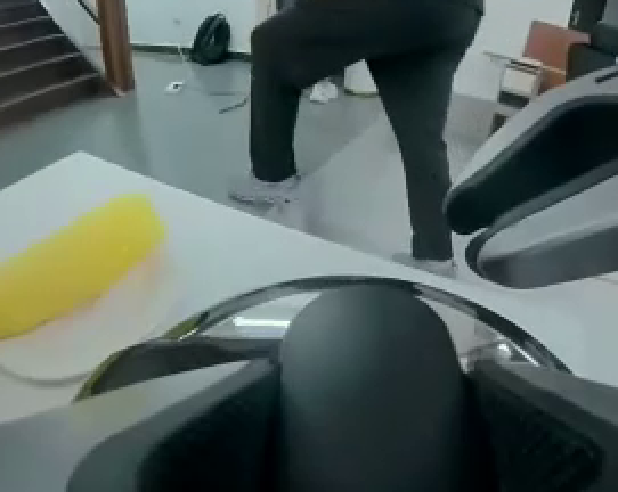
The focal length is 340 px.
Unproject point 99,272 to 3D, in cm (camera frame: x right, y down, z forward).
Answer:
(-15.2, 2.2, 24.1)

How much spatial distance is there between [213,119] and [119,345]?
6.154 feet

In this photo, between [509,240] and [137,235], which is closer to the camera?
[509,240]

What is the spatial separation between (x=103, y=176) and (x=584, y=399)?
0.463 metres

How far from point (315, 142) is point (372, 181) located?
38.2 cm

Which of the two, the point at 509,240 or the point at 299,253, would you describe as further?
the point at 299,253

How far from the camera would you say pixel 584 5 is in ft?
11.866

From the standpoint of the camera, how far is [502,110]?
190.3 cm

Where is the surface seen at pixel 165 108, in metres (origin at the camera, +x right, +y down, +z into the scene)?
(-0.921, -0.832, 2.013)

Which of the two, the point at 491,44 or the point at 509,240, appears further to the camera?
the point at 491,44

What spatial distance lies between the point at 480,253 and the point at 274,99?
959 mm

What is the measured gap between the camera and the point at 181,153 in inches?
61.69

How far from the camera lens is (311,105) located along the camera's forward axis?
209.4cm

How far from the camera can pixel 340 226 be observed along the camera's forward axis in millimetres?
1295

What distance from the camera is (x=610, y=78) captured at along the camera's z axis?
11.1 cm

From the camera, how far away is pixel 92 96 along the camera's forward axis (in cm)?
219.0

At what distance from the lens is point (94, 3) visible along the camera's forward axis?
2.081 m

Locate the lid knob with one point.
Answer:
[370, 347]
